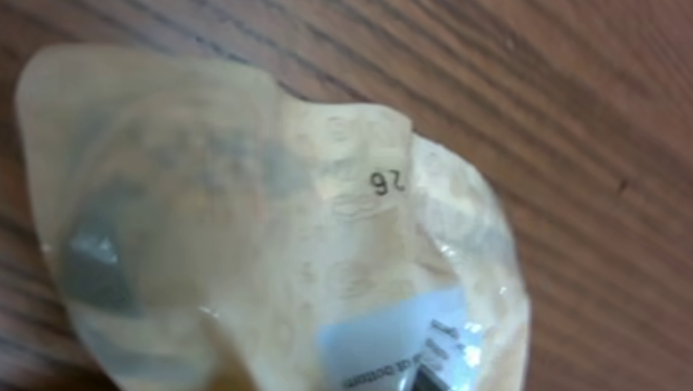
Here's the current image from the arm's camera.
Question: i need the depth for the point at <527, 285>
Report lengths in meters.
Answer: Maybe 0.177 meters.

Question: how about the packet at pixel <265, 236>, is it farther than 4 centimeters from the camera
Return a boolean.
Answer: true

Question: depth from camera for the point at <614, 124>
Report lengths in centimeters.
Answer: Its depth is about 18.7 centimeters.

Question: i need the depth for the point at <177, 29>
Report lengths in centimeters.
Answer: It's roughly 10.8 centimeters from the lens.

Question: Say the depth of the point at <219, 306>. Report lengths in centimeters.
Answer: I'd estimate 8.6 centimeters.

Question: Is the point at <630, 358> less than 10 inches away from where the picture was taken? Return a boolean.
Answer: true

